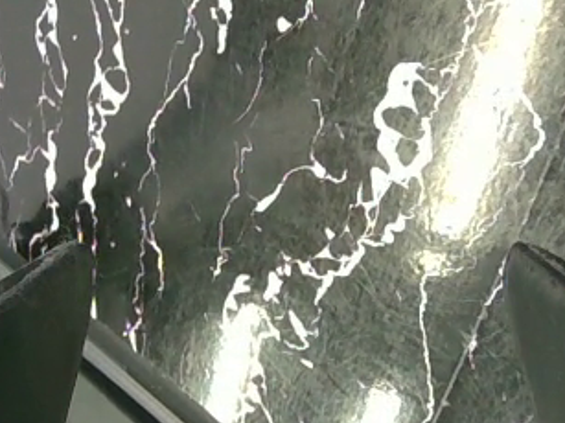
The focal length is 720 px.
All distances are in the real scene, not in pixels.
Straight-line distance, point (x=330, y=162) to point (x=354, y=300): 5.6 centimeters.
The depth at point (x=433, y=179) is 25.0 centimeters.
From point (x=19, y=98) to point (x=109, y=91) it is 7.9 centimeters.
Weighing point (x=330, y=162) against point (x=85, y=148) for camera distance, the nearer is point (x=330, y=162).
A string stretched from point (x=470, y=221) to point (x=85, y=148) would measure 21.0 centimeters.
